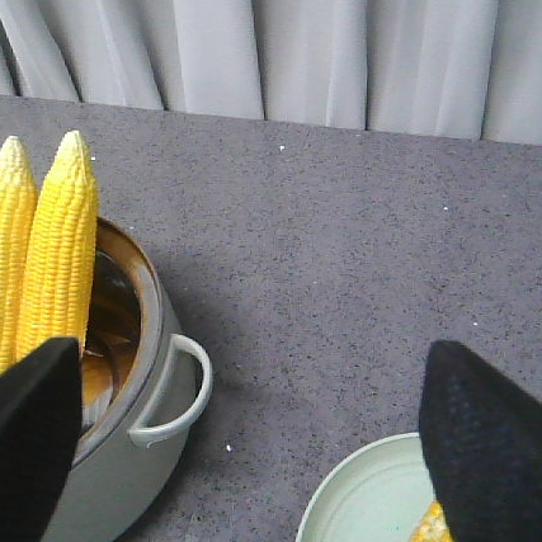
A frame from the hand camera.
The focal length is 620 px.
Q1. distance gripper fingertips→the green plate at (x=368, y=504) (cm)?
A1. Approximately 35.9 cm

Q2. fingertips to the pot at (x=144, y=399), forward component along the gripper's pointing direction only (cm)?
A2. Approximately 21.6 cm

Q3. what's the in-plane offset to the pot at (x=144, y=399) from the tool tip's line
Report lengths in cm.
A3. Left: 6.7 cm, down: 16.1 cm

